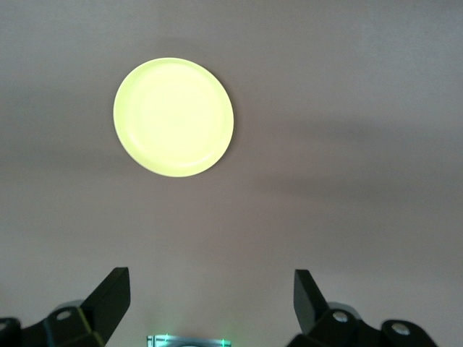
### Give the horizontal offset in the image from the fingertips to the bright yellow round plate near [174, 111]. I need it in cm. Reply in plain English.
With respect to the gripper tips, the lateral displacement of the bright yellow round plate near [174, 111] is 7.9 centimeters left.

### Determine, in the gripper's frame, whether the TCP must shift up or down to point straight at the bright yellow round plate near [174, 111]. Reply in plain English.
For pointing at the bright yellow round plate near [174, 111], the required vertical shift in the tool frame is up.

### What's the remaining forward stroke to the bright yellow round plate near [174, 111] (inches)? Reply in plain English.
Depth-wise, along the approach, the bright yellow round plate near [174, 111] lies in front of the fingers by 11.7 inches.

